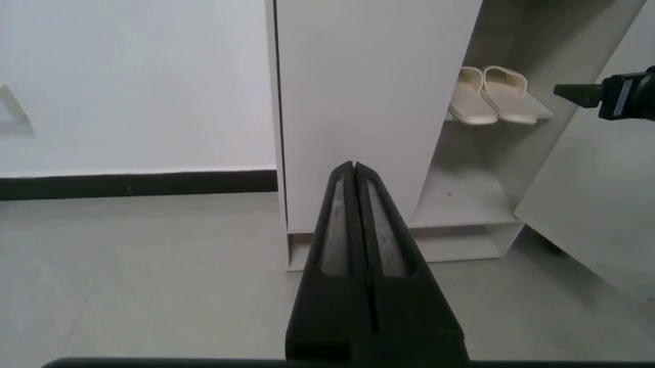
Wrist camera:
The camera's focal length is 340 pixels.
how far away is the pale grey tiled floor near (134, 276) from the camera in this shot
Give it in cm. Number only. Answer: 62.1
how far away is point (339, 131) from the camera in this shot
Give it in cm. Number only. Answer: 42.8
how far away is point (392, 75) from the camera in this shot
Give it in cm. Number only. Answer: 38.5
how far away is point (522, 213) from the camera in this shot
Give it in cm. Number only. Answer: 58.6
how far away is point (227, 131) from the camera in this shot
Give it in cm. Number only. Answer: 67.8
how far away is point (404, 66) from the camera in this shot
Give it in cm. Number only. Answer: 37.9
